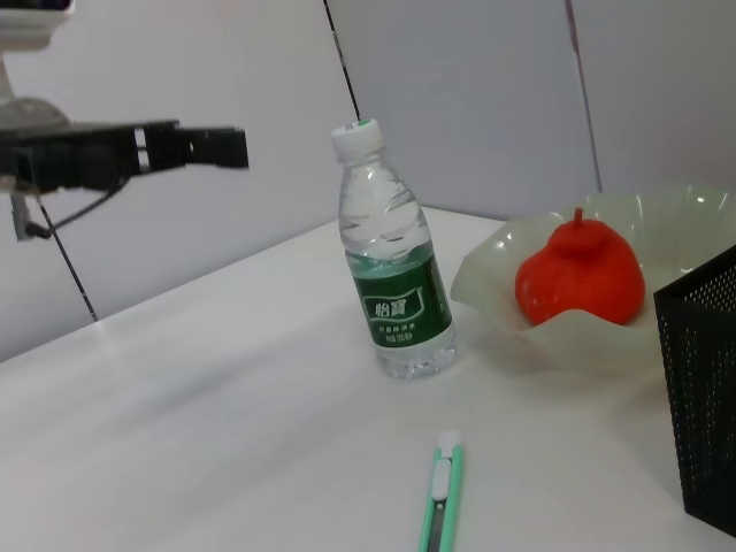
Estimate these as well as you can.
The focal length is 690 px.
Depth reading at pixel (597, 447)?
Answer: 0.374 m
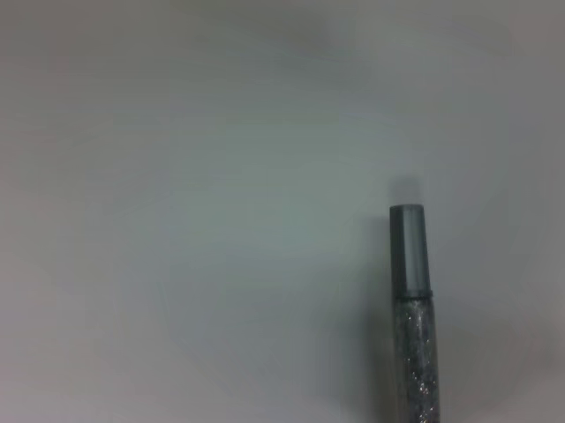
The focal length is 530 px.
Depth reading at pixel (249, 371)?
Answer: 0.192 m
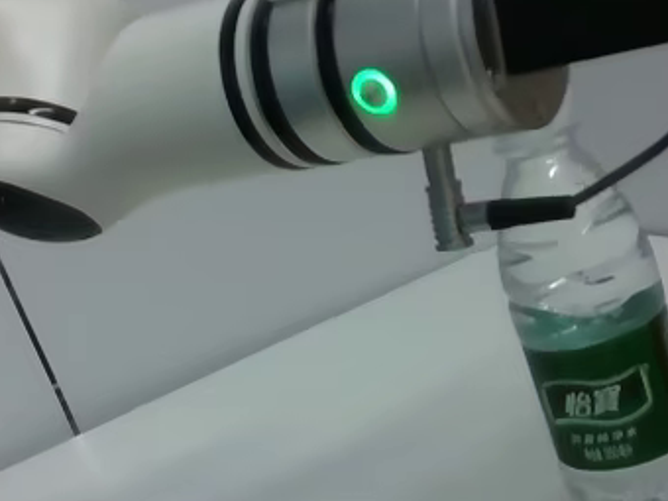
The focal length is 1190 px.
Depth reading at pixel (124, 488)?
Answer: 0.715 m
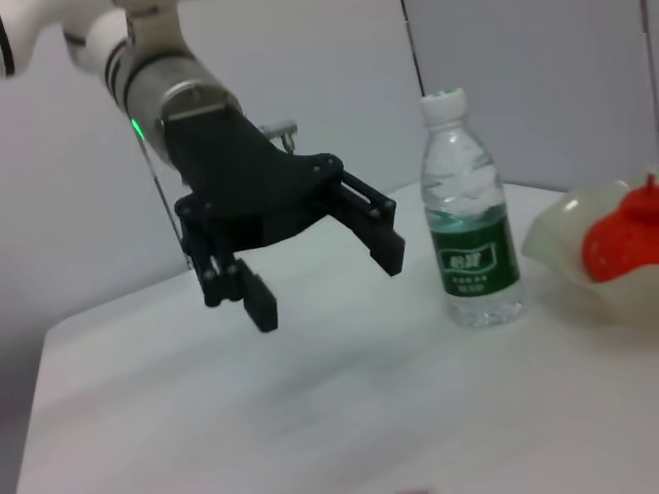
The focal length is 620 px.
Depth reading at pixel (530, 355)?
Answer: 0.430 m
